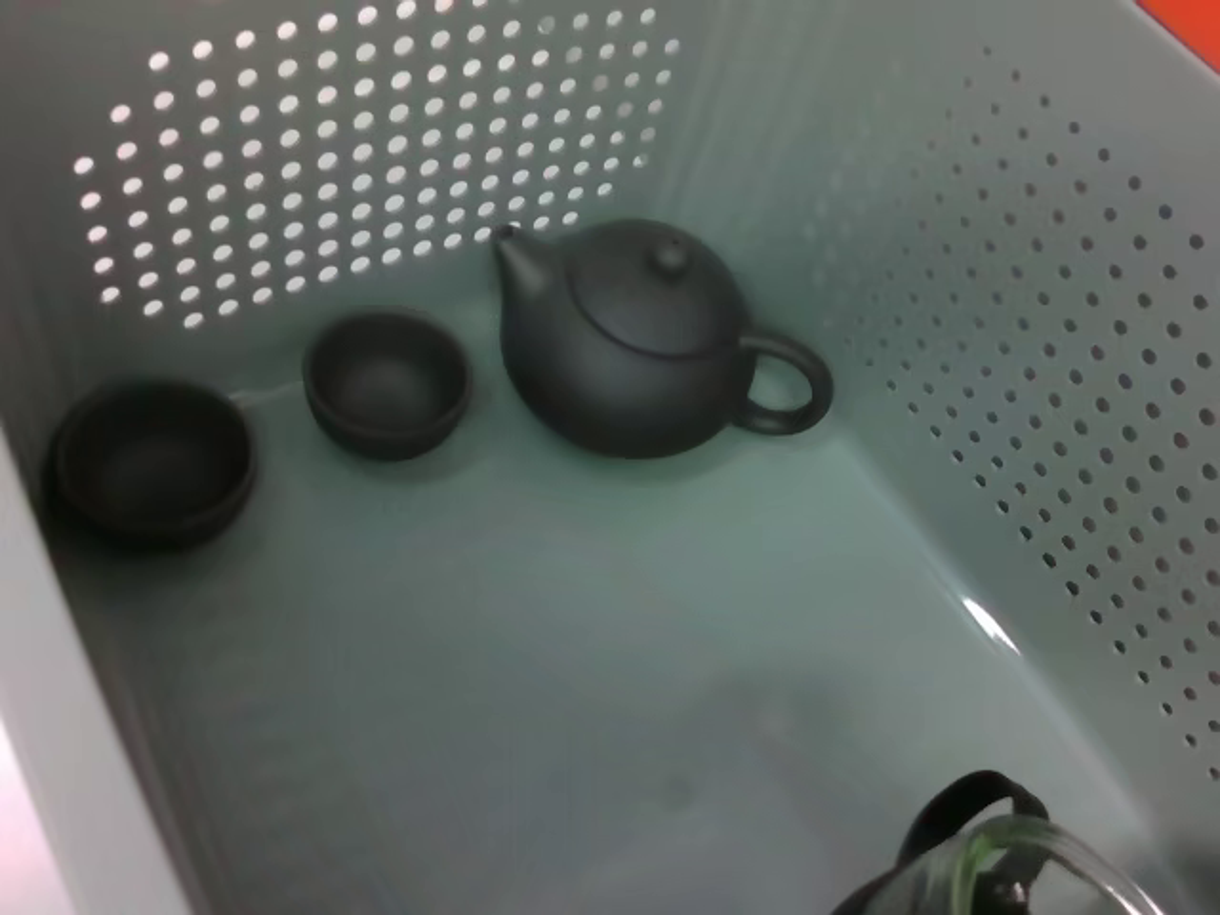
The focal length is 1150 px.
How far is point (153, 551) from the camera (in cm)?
32.1
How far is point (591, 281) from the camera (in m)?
0.35
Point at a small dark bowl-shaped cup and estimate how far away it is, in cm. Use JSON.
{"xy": [387, 372], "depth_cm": 34.8}
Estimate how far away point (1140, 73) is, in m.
0.27
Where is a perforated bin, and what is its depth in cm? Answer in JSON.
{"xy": [509, 671], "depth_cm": 32.6}
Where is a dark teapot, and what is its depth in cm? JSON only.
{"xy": [633, 347], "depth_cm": 33.9}
